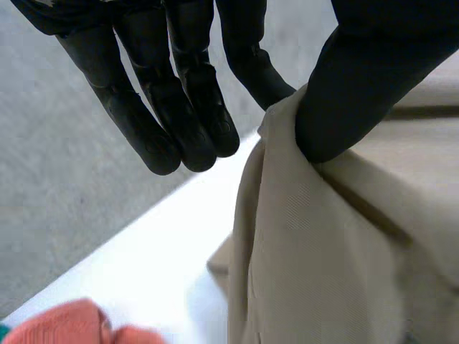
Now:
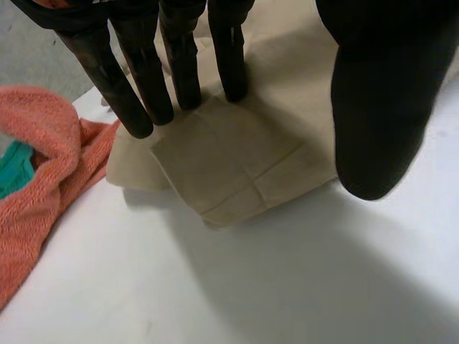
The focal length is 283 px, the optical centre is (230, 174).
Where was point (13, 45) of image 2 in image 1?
[44, 208]
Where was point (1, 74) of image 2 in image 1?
[28, 235]
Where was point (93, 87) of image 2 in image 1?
[113, 238]
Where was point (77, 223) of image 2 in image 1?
out of view
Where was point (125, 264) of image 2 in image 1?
out of view
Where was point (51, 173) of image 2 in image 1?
out of view
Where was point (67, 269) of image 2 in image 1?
out of view
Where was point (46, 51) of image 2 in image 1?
[73, 210]
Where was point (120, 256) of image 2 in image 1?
out of view
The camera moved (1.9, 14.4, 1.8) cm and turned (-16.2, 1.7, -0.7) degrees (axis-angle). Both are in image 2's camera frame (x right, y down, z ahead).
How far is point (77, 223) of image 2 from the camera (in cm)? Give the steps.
In image 1: out of view, so can't triangulate
Estimated depth ≈ 24.1 cm
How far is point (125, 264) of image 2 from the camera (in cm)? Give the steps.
In image 1: out of view, so can't triangulate
Estimated depth ≈ 19.2 cm
